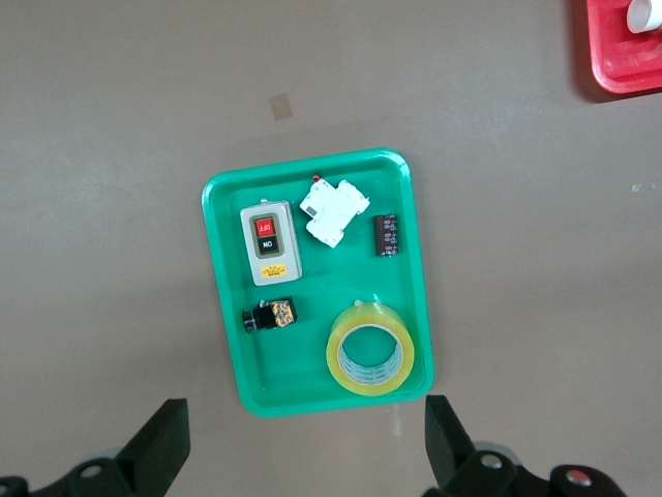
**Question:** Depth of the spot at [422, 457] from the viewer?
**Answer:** 58.0 cm

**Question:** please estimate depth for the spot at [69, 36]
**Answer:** 50.6 cm

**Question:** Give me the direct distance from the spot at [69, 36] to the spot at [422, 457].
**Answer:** 74.1 cm

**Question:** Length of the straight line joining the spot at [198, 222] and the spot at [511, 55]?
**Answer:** 45.3 cm

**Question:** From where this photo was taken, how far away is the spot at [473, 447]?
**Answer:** 11.6 cm

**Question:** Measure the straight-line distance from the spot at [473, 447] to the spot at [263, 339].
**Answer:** 46.8 cm

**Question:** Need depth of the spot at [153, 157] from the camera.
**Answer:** 52.6 cm

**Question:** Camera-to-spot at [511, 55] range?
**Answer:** 49.3 cm

